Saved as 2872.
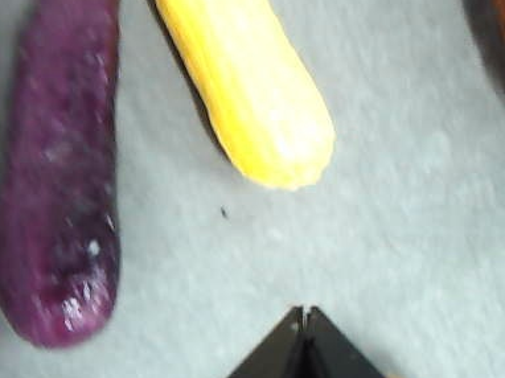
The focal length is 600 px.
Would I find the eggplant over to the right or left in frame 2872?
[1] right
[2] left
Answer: 2
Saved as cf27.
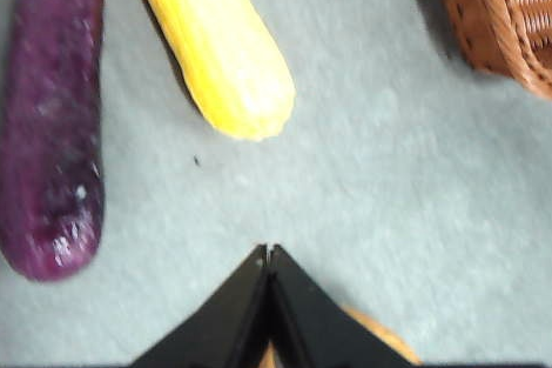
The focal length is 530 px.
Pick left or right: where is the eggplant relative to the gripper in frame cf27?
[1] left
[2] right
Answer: 1
